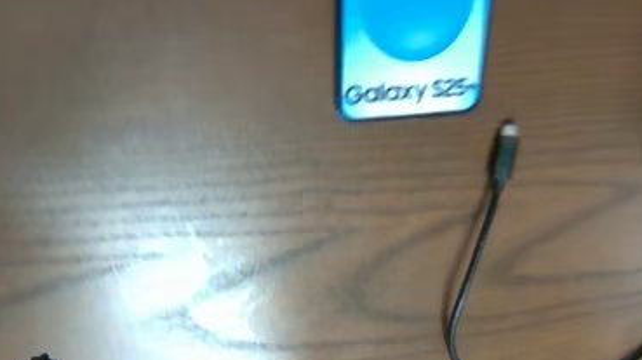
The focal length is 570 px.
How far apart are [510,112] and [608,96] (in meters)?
0.062

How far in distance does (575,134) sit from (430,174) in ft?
0.296

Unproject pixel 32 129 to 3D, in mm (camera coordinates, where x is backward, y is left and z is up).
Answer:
(-237, 122, 21)

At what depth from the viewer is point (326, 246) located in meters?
0.300

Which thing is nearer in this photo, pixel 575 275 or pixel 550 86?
pixel 550 86

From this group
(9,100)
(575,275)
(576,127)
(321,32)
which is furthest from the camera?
(575,275)

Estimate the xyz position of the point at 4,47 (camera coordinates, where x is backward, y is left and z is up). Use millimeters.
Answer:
(-224, 126, 53)

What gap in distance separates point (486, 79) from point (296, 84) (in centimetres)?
10.1

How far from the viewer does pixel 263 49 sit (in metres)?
0.255

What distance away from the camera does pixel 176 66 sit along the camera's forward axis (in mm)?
246

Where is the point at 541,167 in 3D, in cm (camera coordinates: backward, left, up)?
(-32.5, -12.5, 0.7)

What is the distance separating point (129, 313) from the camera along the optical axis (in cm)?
27.9

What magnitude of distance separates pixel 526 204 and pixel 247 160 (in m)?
0.167

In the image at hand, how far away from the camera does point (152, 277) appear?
10.85 inches

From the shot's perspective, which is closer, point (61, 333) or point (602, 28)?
point (61, 333)

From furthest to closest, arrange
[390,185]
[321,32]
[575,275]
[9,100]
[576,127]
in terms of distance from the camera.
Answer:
1. [575,275]
2. [576,127]
3. [390,185]
4. [321,32]
5. [9,100]

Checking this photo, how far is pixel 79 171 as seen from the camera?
0.248 metres

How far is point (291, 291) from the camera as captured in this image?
303 millimetres

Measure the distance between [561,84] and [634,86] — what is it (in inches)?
1.97

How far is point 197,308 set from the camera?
0.949ft

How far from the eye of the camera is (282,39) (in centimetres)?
25.6

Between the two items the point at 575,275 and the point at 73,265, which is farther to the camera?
the point at 575,275

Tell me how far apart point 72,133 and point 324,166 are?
117 mm
